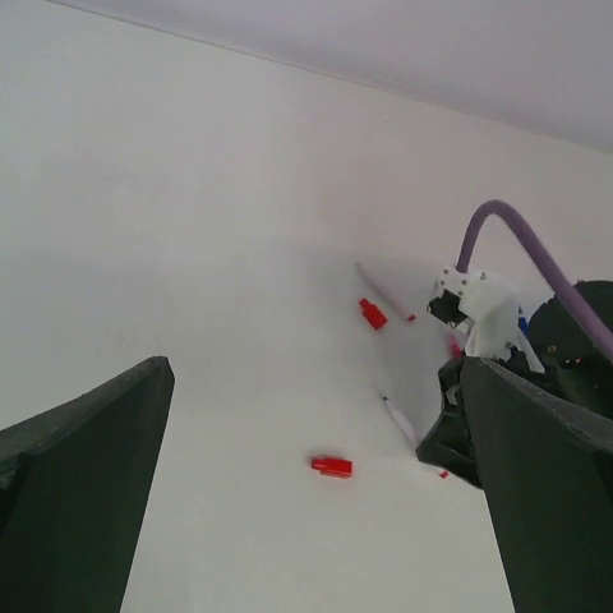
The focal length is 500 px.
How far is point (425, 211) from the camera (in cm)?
61.8
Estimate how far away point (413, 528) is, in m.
0.420
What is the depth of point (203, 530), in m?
0.367
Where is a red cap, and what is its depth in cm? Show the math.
Pixel: (332, 466)
Edge pixels: (310, 463), (352, 469)
Size in pixels = sqrt((352 - 310)^2 + (469 - 463)^2) = 42 px
Actual size ≈ 3.6 cm
Distance = focal length * actual size / size in pixels = 500 * 3.6 / 42 = 42.9 cm
